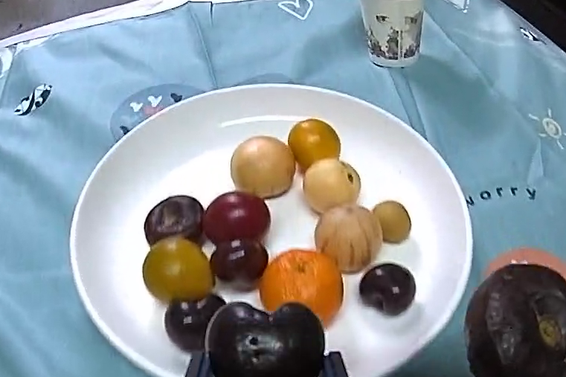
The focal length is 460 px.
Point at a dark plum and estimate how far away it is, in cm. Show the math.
Location: (385, 287)
Edges: (363, 275), (413, 299)
Apparent span = √((413 - 363)² + (299 - 275)²) = 55 px
True span ≈ 3.2 cm
Depth = focal length · true span / apparent span = 460 · 3.2 / 55 = 26.8 cm
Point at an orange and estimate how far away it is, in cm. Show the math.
Location: (307, 276)
Edges: (263, 273), (343, 294)
Apparent span = √((343 - 263)² + (294 - 273)²) = 83 px
True span ≈ 4.4 cm
Depth = focal length · true span / apparent span = 460 · 4.4 / 83 = 24.4 cm
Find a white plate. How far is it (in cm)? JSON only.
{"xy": [179, 152], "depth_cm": 33.9}
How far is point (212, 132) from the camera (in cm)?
34.9
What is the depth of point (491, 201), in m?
0.319
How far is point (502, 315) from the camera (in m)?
0.117
